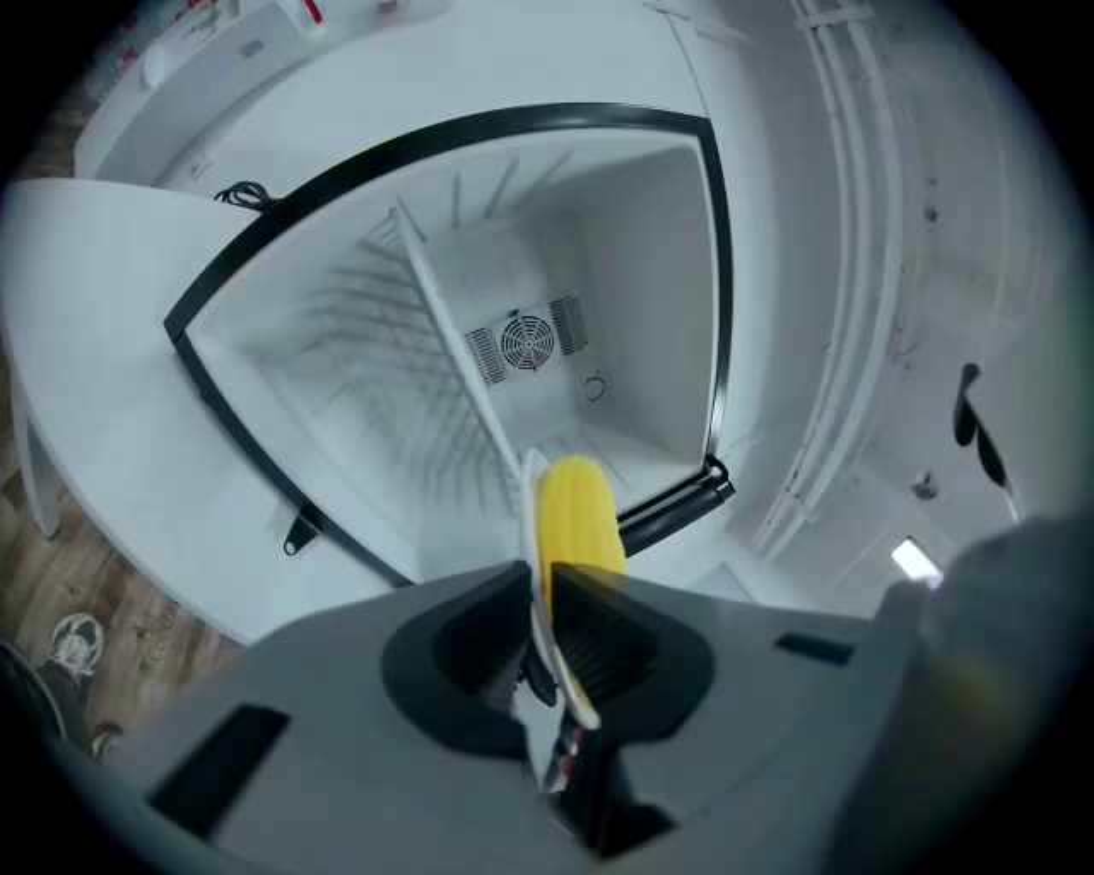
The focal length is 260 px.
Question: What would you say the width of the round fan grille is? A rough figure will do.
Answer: 0.08 metres

